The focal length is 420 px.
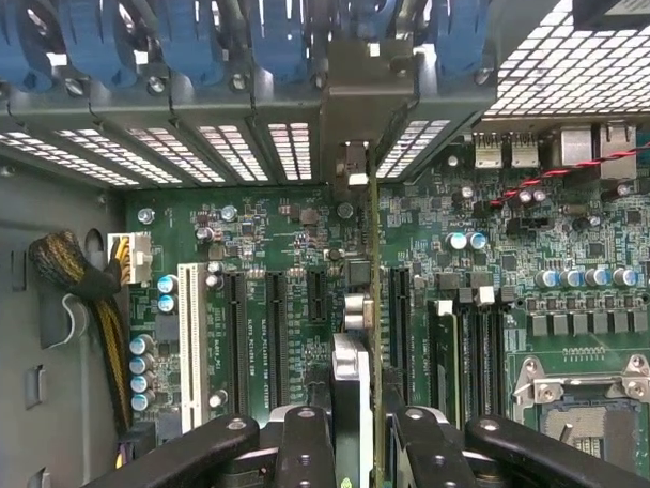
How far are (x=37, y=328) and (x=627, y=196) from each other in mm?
277

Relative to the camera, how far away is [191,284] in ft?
0.654

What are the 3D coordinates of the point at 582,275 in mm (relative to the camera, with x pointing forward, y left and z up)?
(213, -132, -16)

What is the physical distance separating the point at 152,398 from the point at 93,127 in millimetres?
142

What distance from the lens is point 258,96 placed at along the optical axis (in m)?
0.107

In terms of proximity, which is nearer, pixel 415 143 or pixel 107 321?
pixel 415 143

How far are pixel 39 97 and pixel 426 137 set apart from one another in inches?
4.36

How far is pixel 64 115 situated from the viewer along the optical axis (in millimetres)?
107

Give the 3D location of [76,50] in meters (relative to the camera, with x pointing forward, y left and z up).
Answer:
(0.093, 0.055, 0.042)

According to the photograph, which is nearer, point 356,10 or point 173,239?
point 356,10

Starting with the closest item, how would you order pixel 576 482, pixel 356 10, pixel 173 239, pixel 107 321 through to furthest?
pixel 576 482, pixel 356 10, pixel 107 321, pixel 173 239

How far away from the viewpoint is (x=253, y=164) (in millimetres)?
171

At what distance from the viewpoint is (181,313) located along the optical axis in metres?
0.199

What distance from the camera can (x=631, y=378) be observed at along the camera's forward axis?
0.686ft

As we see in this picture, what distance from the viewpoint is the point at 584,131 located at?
0.191 meters

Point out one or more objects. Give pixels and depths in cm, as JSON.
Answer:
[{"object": "gpu", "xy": [352, 410], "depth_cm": 12.9}, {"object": "green motherboard", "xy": [253, 239], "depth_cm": 21.4}]

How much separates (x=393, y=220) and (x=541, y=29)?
4.48 inches

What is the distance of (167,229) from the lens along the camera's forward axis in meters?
0.213
